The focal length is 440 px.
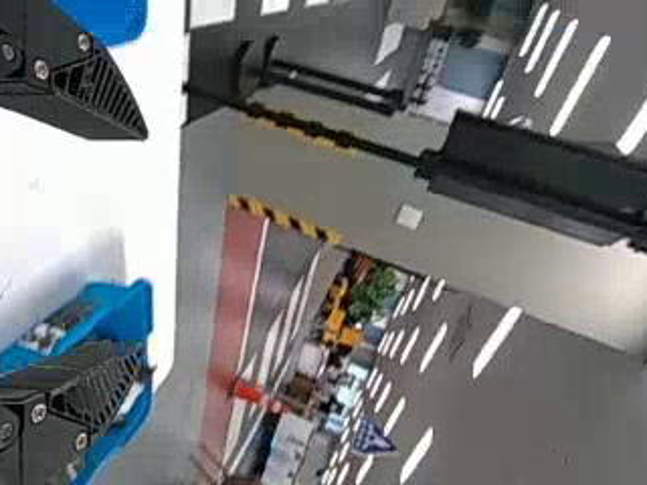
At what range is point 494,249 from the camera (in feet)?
8.338

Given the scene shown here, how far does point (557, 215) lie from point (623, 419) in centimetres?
182.2

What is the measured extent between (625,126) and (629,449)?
9.151ft

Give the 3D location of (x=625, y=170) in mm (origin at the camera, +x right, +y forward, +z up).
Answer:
(1037, 1563, 248)

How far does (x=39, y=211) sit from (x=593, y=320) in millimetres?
2834

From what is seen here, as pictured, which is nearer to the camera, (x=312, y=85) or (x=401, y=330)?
(x=312, y=85)

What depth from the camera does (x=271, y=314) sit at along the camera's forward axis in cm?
569.3

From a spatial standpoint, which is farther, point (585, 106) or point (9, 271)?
point (585, 106)

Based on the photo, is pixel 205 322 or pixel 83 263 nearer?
pixel 83 263

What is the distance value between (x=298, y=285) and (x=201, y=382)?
2994 millimetres

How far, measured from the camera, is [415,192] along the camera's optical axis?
8.278 feet

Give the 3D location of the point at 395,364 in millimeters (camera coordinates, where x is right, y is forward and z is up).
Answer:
(1533, 9596, -2654)

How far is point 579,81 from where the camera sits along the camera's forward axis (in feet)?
18.198

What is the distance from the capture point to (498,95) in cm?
1036.6

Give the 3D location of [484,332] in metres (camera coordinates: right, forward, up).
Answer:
(2.028, 5.689, -1.145)

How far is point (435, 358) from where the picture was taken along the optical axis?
7076 mm

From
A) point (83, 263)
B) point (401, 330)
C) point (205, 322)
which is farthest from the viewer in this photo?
point (401, 330)

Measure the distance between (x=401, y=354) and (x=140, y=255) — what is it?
9.423 m

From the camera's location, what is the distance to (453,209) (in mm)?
2503

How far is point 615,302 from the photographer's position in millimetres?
2468

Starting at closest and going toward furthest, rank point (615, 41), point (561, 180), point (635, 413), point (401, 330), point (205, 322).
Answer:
point (561, 180) < point (635, 413) < point (205, 322) < point (615, 41) < point (401, 330)

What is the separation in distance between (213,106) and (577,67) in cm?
560.7

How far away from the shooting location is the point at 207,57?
6.805ft
